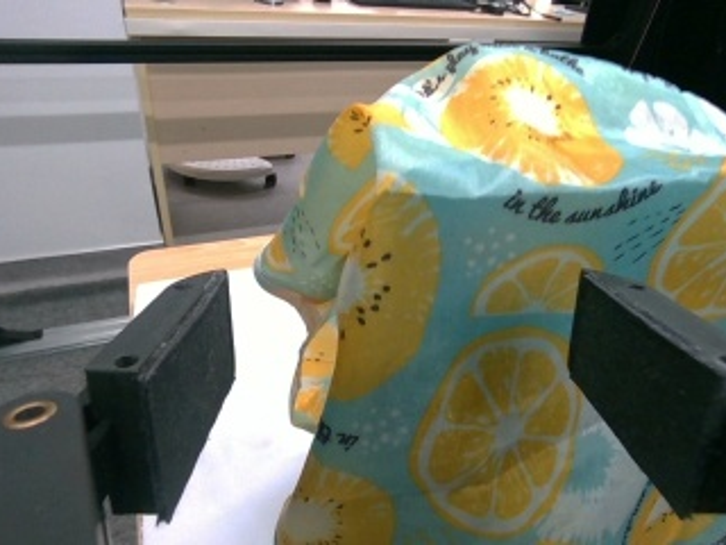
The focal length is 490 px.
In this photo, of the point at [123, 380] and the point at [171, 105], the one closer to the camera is the point at [123, 380].
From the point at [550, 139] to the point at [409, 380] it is 6.1 cm.
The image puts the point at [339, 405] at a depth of 10.3 cm.
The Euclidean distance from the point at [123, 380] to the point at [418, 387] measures 6.2 cm.
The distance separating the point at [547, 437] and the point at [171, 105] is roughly 146.4 cm.
